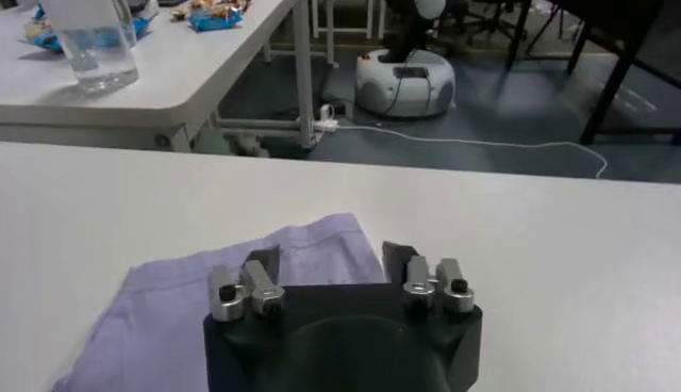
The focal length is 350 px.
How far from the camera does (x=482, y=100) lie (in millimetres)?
2227

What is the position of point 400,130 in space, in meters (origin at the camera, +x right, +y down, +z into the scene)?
(0.307, -0.378, 1.925)

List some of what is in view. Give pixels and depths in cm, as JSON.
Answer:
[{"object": "T-shirt", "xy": [319, 240], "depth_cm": 23.9}]

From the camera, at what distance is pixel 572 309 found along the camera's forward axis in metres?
0.201

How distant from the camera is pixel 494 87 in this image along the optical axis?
2373 mm

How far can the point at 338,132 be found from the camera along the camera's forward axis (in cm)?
190.2

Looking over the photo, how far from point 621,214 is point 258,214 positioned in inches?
10.71

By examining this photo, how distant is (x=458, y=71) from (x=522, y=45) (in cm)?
90.0

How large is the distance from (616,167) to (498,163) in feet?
1.832

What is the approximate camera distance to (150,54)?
539 mm

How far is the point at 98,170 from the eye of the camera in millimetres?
301

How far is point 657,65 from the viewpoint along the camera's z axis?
1.874 m

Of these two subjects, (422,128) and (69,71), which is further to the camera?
(422,128)

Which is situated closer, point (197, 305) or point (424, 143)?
point (197, 305)

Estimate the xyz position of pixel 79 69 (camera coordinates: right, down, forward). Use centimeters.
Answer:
(-31.4, -15.4, 41.4)

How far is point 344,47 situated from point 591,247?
307.0 cm

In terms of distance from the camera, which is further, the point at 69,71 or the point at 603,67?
the point at 603,67

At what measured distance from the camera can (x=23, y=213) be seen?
259 mm
